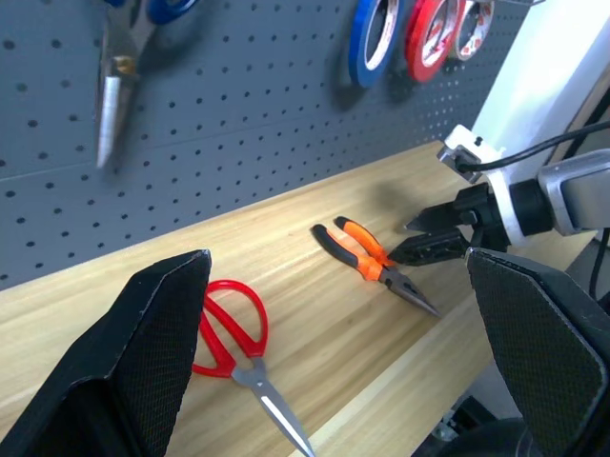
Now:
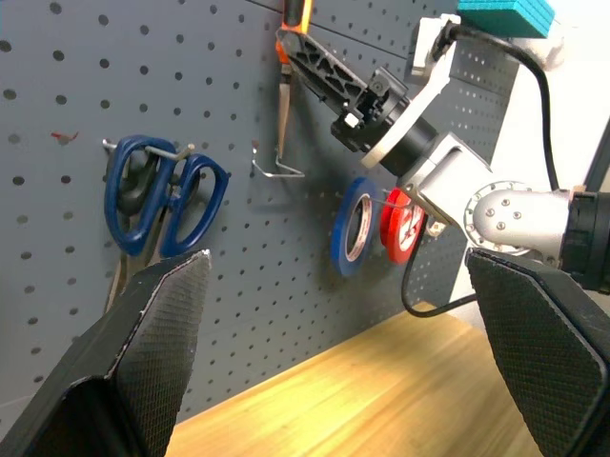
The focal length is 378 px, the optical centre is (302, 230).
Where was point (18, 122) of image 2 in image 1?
out of view
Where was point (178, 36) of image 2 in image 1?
out of view
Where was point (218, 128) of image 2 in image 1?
out of view
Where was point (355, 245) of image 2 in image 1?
[375, 51]
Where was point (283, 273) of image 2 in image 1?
[293, 79]
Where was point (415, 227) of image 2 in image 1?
[444, 40]
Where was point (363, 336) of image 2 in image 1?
[372, 166]
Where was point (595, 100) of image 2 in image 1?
out of view
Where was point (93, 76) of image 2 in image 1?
out of view
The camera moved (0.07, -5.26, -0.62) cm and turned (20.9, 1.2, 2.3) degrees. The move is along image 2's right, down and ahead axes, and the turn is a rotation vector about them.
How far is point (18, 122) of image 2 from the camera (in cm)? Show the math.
Match in image 1: out of view, so can't triangulate
Depth by eye ≈ 20.7 cm
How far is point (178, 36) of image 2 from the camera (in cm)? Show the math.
Match in image 1: out of view, so can't triangulate
Depth by eye ≈ 24.8 cm
